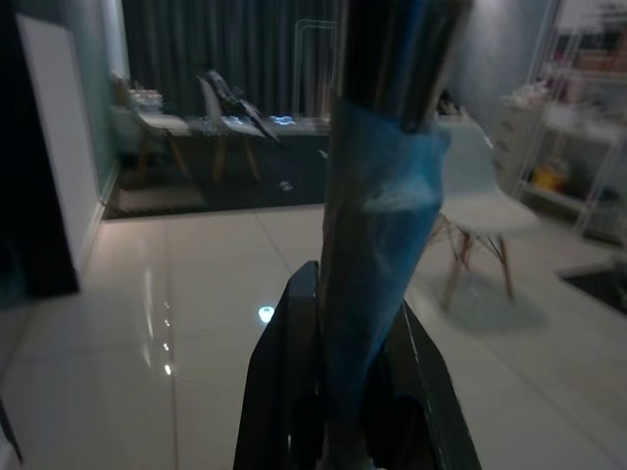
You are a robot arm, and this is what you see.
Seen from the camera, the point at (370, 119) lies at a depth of 131 millimetres.
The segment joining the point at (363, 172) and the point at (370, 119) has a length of 19 millimetres.
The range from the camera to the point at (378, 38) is 119 millimetres.
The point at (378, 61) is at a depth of 122 millimetres.
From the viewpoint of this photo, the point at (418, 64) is 122 millimetres away.
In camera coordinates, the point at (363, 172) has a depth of 141 millimetres.
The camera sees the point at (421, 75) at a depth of 125 millimetres.
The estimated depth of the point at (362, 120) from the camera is 133 millimetres.
